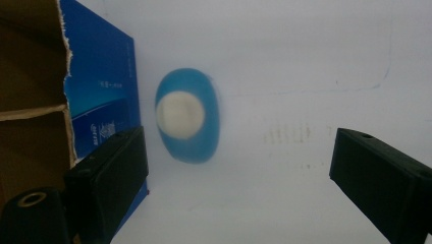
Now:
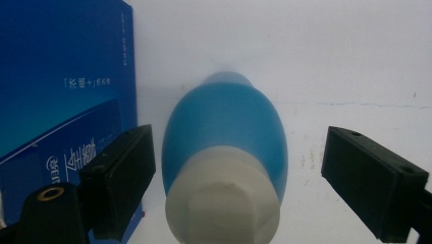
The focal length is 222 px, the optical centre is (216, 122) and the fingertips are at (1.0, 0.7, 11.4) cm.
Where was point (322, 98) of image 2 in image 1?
[272, 89]
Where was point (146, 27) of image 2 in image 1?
[143, 52]
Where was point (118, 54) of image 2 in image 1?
[126, 69]
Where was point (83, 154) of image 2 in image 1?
[108, 128]
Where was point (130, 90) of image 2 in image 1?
[135, 95]
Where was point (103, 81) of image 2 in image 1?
[118, 86]
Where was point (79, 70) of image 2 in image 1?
[105, 77]
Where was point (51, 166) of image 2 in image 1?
[93, 129]
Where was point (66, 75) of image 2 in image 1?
[98, 79]
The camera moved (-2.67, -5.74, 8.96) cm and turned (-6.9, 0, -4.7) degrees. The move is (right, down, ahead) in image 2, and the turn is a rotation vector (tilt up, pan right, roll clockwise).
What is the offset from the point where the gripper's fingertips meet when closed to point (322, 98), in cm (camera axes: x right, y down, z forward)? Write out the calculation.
Match in image 1: (272, 89)
Lens distortion: small
With the camera's turn undone = (272, 89) rotated by (6.9, 0, 4.7) degrees = (277, 66)
Disparity in x = 277 - 322 = -45 px
Pixels from centre = 277 - 216 = 61 px
Depth = (focal length * move right - pixels from centre * move ahead) / disparity = (222 * (-2.67) - 61 * 8.96) / (-45) = (-592.74 - 546.56) / (-45) = -1139.3 / (-45) = 25.3 cm
Right of the camera = (x - centre x) * depth / focal length = (322 - 216) * 25.3 / 222 = 12.1 cm
Down from the camera = (y - centre y) * depth / focal length = (98 - 122) * 25.3 / 222 = -2.7 cm
Offset = (right, down, depth) - fingertips = (12.1, -2.7, 25.3) - (1.0, 0.7, 11.4) = (11.1, -3.4, 13.9) cm
If I closed now, would that point be between the fingertips? no
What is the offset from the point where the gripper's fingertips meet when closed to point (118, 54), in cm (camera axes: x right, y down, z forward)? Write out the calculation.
Match in image 1: (126, 69)
Lens distortion: small
With the camera's turn undone = (126, 69) rotated by (6.9, 0, 4.7) degrees = (128, 32)
Disparity in y = 32 - 54 = -22 px
Pixels from centre = 32 - 122 = -90 px
Depth = (focal length * move down - pixels from centre * move ahead) / disparity = (222 * (-5.74) - (-90) * 8.96) / (-22) = (-1274.28 - (-806.4)) / (-22) = -467.88 / (-22) = 21.3 cm
Right of the camera = (x - centre x) * depth / focal length = (118 - 216) * 21.3 / 222 = -9.4 cm
Down from the camera = (y - centre y) * depth / focal length = (54 - 122) * 21.3 / 222 = -6.5 cm
Offset = (right, down, depth) - fingertips = (-9.4, -6.5, 21.3) - (1.0, 0.7, 11.4) = (-10.4, -7.2, 9.9) cm
If I closed now, would that point be between the fingertips? no
